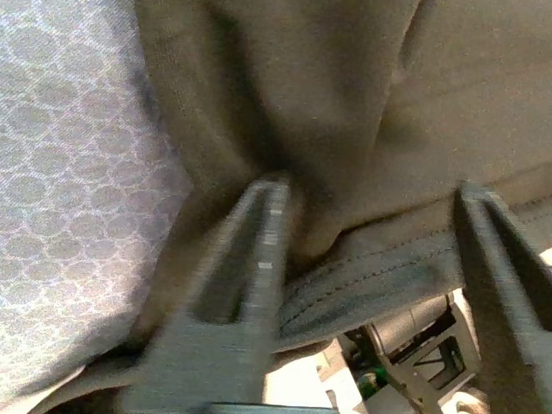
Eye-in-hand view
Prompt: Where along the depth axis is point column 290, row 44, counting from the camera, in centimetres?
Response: 10.1 centimetres.

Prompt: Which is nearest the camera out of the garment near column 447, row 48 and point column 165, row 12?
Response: Point column 165, row 12.

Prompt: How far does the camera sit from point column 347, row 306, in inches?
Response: 5.0 inches.

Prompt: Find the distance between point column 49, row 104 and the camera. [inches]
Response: 3.7 inches.

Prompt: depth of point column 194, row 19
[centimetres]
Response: 9.5 centimetres.

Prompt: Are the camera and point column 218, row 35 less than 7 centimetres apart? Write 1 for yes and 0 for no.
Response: 0

